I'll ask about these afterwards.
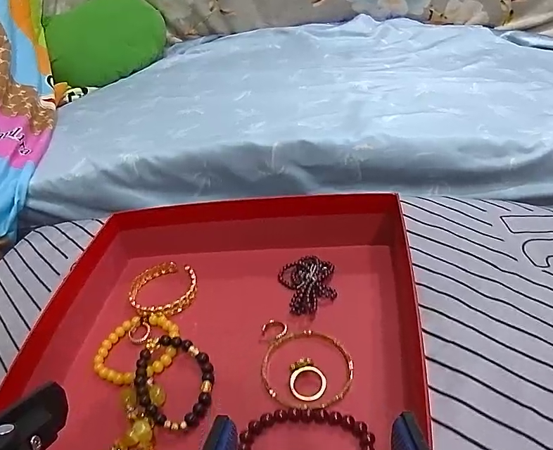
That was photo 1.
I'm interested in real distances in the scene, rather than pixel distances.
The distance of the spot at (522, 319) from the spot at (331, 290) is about 13.7 cm.
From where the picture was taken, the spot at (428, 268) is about 31.5 cm away.
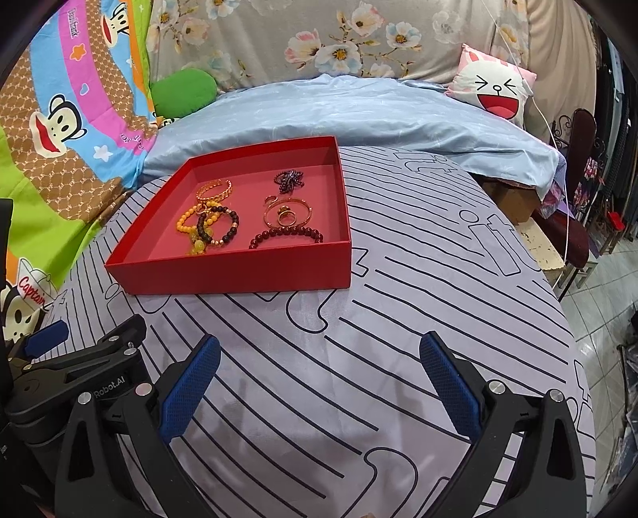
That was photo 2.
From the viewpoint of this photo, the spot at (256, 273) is 18.6 cm away.
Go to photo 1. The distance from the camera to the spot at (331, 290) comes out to 30.7 cm.
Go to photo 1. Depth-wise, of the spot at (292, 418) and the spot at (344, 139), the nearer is the spot at (292, 418).
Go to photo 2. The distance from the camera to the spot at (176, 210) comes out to 31.2 cm.
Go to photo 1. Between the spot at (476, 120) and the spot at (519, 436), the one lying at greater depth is the spot at (476, 120).
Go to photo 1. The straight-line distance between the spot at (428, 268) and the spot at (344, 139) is 20.8 cm.
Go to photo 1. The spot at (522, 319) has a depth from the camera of 25.8 cm.
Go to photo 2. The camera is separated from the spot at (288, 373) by 15.8 cm.
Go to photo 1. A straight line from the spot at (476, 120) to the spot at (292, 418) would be 44.1 cm long.
